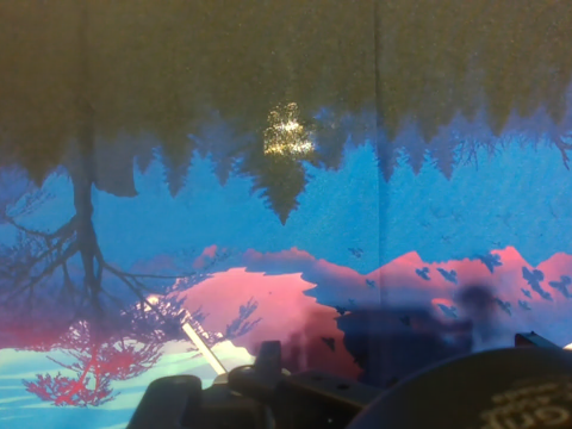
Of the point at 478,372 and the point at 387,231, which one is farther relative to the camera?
the point at 387,231

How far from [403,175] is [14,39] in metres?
0.323

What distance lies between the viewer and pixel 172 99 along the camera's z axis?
42.8 centimetres

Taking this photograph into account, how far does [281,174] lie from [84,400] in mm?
238

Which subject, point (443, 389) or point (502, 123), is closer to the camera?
point (443, 389)

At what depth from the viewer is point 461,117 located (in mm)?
420

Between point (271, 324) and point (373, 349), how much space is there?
0.084 m

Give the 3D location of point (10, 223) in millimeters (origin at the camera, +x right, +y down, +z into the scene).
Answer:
(-218, 7, 435)

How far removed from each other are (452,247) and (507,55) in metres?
0.155

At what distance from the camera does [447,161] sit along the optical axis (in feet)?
1.380

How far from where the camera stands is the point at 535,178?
41.8 centimetres

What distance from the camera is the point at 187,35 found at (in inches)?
16.78

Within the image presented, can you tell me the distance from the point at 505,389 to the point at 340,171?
0.316 meters

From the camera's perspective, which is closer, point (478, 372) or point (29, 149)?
point (478, 372)

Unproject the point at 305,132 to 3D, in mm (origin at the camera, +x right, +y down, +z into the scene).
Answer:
(16, -64, 424)

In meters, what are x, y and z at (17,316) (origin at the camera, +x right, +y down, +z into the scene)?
(-0.213, 0.081, 0.436)

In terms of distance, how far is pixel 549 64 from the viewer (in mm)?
416

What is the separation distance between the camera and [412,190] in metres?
0.422

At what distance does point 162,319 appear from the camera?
0.431 m

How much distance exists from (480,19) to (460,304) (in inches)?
8.79

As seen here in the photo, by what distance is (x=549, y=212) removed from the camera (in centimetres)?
41.8
